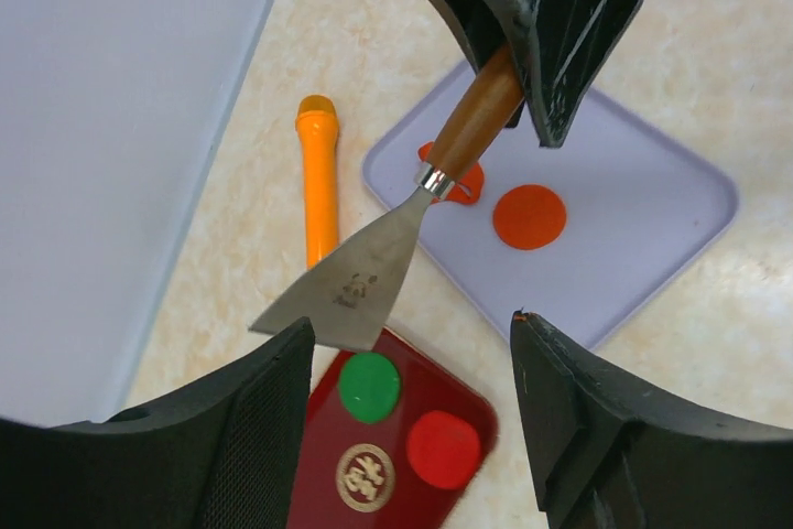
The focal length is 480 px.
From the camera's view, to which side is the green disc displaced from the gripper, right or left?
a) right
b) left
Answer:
b)
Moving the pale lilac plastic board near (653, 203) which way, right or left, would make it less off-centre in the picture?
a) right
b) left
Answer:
b)
